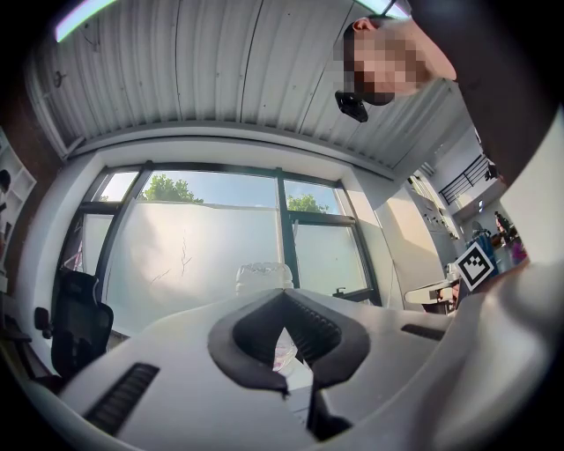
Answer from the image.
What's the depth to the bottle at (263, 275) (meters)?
0.477
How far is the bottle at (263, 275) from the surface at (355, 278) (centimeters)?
110.8
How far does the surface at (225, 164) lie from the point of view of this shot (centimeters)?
145.2
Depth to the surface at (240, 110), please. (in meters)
1.160
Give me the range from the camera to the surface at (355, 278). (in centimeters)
116.3
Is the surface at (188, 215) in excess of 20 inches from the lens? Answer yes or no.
yes
